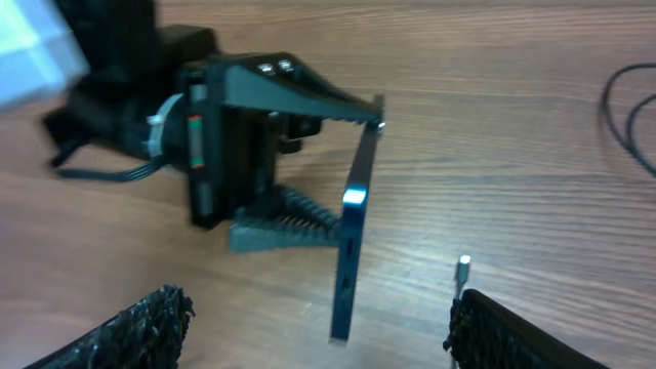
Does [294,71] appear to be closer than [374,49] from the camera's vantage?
Yes

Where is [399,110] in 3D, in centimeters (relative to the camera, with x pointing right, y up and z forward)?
(10.0, 9.8, 44.6)

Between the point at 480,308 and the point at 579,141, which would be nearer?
the point at 480,308

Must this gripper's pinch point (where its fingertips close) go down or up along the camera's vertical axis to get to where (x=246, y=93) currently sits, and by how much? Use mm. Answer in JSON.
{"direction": "up", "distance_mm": 78}

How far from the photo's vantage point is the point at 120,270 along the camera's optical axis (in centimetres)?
43.8

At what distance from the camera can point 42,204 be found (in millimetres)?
506

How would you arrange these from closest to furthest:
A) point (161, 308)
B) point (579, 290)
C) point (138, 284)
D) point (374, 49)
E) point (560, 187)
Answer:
point (161, 308), point (579, 290), point (560, 187), point (138, 284), point (374, 49)

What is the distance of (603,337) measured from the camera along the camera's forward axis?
1.018ft

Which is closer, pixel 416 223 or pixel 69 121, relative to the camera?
pixel 69 121

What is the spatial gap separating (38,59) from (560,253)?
44.2cm

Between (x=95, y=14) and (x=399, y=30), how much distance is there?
1.401 feet

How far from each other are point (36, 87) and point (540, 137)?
1.508ft

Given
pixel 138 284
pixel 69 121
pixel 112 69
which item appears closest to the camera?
pixel 112 69

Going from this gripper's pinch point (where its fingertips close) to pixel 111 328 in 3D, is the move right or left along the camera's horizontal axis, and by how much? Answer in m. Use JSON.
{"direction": "left", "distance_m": 0.043}

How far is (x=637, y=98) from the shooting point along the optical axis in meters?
0.39

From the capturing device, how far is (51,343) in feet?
1.37

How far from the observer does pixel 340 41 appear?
0.51m

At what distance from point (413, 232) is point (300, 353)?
182mm

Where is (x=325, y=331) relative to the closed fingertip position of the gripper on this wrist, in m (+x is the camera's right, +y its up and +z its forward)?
(0.001, -0.127, 0.266)

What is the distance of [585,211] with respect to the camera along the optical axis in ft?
1.16

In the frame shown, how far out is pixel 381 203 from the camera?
0.40m

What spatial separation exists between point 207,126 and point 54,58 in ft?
0.25

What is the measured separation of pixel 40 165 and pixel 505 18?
75.4cm

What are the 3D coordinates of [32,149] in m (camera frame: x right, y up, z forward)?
(-0.495, 0.058, 0.557)

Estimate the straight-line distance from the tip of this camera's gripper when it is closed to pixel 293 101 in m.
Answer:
0.10

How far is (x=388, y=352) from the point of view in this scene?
1.120ft

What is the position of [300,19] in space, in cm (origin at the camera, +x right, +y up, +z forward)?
(-4.0, 27.0, 54.8)
